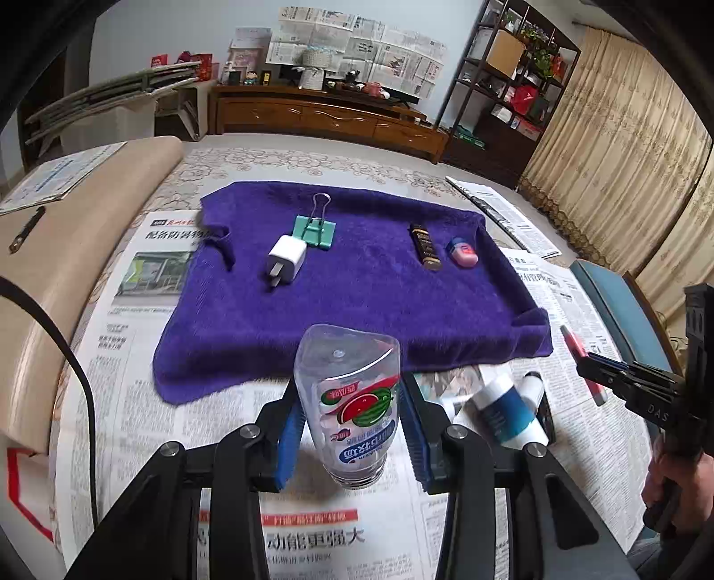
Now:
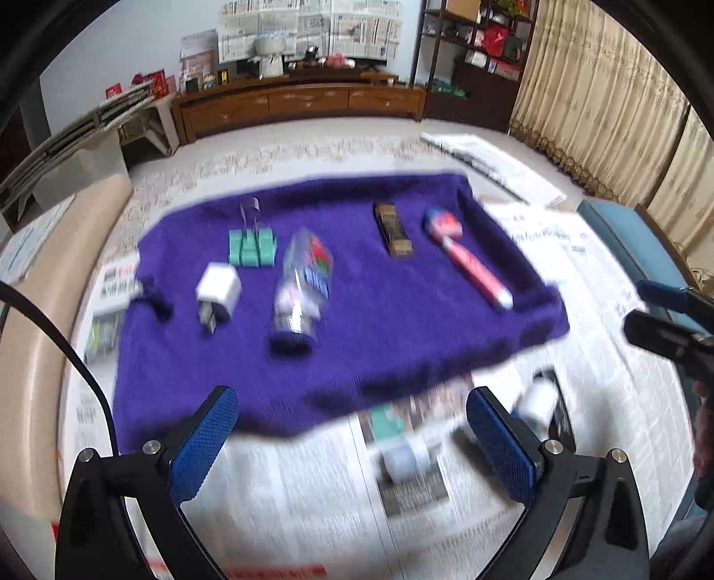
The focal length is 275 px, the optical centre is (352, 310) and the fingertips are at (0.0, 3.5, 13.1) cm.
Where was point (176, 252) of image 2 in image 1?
[240, 216]
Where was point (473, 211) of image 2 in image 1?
[488, 246]
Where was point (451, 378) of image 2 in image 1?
[465, 366]
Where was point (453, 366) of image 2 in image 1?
[471, 351]
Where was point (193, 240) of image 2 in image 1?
[256, 211]
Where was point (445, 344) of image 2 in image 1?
[469, 331]
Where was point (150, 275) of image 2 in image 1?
[224, 226]
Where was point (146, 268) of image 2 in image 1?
[216, 220]
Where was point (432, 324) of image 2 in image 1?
[452, 320]
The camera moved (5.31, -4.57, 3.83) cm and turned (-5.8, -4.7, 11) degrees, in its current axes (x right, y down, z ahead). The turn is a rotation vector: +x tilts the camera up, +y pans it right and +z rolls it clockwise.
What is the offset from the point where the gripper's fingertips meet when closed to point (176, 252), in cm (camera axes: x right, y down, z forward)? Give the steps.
In image 1: (240, 216)
Lens distortion: too large to triangulate
Depth by eye ≈ 21.6 cm
Right of the camera ≈ -16.6 cm
Down from the camera ≈ -5.5 cm
Offset = (right, down, depth) - fingertips = (-16.6, -5.5, 21.6) - (0.0, 3.5, 13.1) = (-16.6, -9.0, 8.5) cm
Between the fingers? no
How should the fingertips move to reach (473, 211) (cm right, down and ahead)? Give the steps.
In image 1: (488, 246)
Lens distortion: too large to triangulate
Depth by eye ≈ 26.1 cm
Right of the camera ≈ 13.0 cm
Down from the camera ≈ -10.7 cm
Offset = (right, down, depth) - fingertips = (13.0, -10.7, 26.1) - (0.0, 3.5, 13.1) = (13.0, -14.2, 13.0) cm
Between the fingers? no
